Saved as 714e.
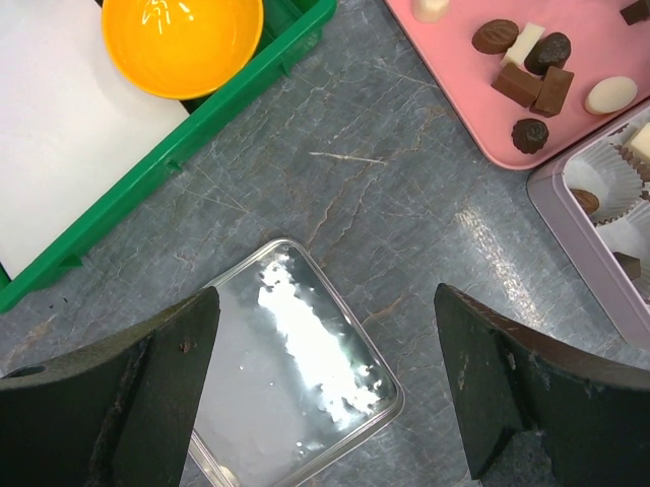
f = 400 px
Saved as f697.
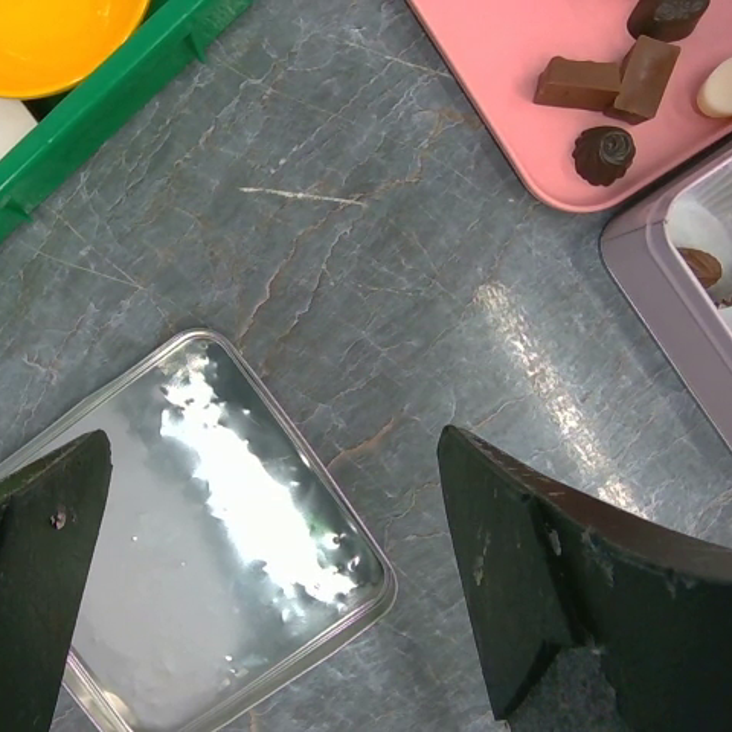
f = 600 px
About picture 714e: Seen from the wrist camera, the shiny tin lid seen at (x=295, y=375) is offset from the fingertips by 1.2 inches left.
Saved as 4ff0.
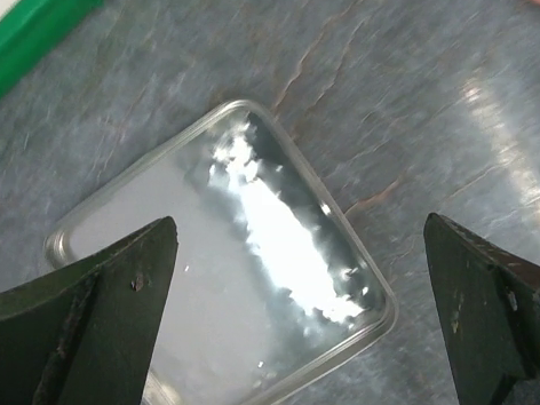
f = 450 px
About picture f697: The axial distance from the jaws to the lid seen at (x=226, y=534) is 2.3 inches.
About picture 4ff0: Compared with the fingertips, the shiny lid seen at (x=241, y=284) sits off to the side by 1.6 inches left.
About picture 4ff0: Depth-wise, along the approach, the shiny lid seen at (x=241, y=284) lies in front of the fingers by 2.1 inches.
